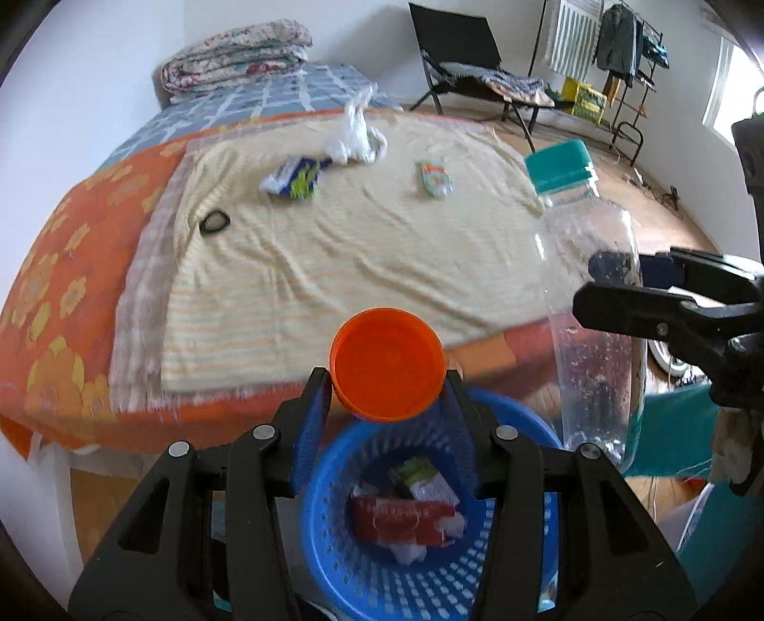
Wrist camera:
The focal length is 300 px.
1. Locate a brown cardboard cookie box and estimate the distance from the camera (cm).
no brown cardboard cookie box in view
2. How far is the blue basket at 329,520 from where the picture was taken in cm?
23.4 centimetres
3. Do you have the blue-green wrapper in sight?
yes
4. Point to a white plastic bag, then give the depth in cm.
355,136, 32.4 centimetres
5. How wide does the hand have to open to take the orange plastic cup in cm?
4.6 centimetres
